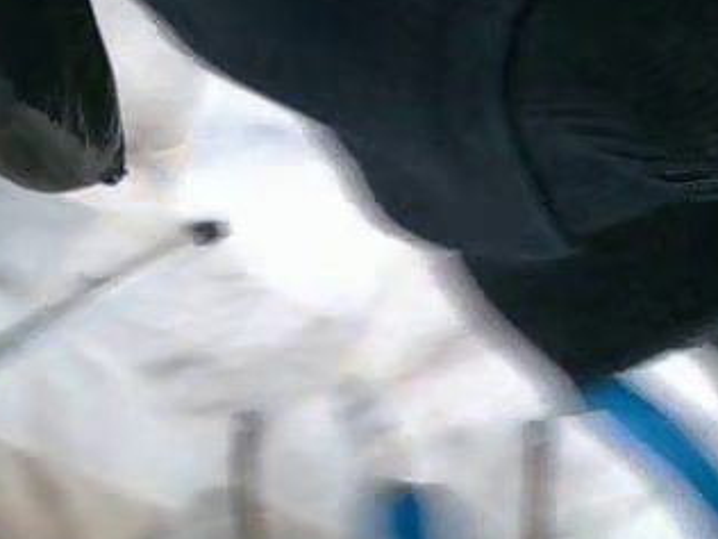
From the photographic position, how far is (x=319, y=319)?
108.1 centimetres

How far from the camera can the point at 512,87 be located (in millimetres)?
100

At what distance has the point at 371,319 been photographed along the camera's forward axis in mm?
1070

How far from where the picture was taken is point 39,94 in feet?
0.243
